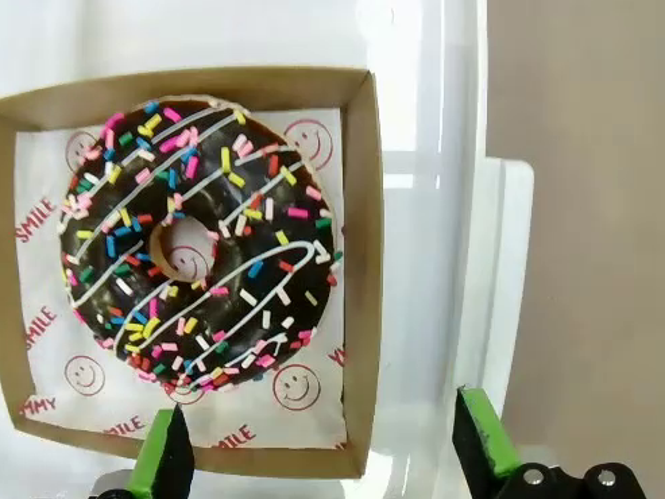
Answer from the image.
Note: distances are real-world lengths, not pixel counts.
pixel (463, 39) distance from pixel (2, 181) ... 0.18 metres.
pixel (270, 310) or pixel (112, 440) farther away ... Pixel (112, 440).
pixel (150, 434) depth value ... 0.12 metres.
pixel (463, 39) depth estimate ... 0.15 metres.
